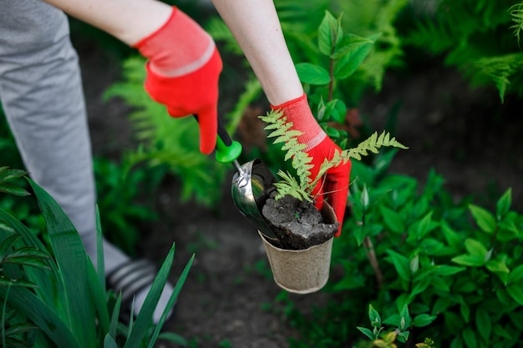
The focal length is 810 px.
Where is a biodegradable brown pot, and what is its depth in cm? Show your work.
Location: (302, 262)
Edge pixels: (279, 285), (336, 221)
Size in the image = √((336 − 279)² + (285 − 221)²) = 86 px
Real size ≈ 10.9 cm
Distance = focal length × real size / size in the image = 810 × 10.9 / 86 = 102.7 cm
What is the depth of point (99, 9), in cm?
90.2
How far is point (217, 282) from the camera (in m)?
1.42
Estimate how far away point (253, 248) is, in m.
1.47
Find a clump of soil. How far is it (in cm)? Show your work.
Location: (297, 223)
Edge pixels: (263, 207), (330, 238)
Size in the image = √((330 − 263)² + (238 − 207)²) = 74 px
Real size ≈ 9.1 cm
Distance = focal length × real size / size in the image = 810 × 9.1 / 74 = 99.6 cm
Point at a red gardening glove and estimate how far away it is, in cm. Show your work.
Location: (184, 73)
Edge pixels: (167, 20), (210, 152)
Size in the image = √((210 − 167)² + (152 − 20)²) = 139 px
Real size ≈ 15.7 cm
Distance = focal length × real size / size in the image = 810 × 15.7 / 139 = 91.5 cm
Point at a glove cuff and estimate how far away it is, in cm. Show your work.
Location: (177, 47)
Edge pixels: (142, 54), (211, 38)
Size in the image = √((211 − 142)² + (54 − 38)²) = 71 px
Real size ≈ 8.0 cm
Distance = focal length × real size / size in the image = 810 × 8.0 / 71 = 91.3 cm
